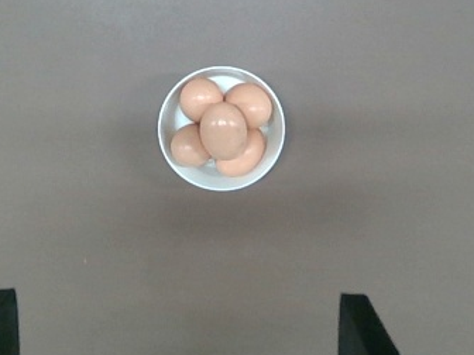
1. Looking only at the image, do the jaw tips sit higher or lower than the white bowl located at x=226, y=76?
lower
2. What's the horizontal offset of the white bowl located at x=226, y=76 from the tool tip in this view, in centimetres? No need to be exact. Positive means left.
-2
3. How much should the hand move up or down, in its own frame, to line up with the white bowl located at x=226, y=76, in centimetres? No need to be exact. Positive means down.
-5
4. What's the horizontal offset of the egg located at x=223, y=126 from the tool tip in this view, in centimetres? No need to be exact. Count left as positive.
-2
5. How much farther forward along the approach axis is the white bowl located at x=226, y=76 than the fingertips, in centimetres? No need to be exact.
38
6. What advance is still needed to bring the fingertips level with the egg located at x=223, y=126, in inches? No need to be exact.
13
